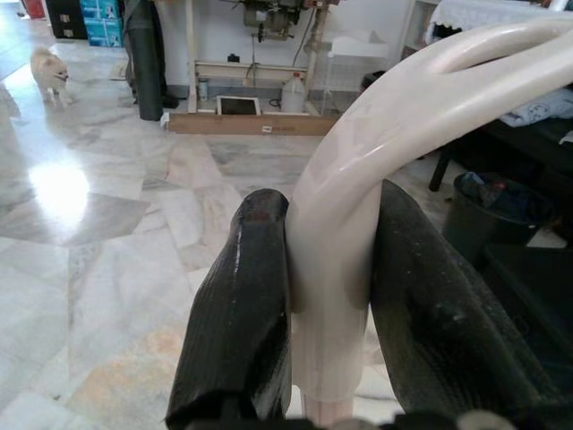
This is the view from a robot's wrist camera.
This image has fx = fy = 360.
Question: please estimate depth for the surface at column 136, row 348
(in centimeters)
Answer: Roughly 84.1 centimeters

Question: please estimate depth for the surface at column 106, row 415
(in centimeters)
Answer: Roughly 71.7 centimeters

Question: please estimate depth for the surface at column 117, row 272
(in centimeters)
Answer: Roughly 102.2 centimeters

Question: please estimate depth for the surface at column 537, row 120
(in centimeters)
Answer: Roughly 114.0 centimeters

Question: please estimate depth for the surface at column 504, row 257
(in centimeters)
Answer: Roughly 88.1 centimeters

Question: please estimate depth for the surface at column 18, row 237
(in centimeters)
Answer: Roughly 109.7 centimeters

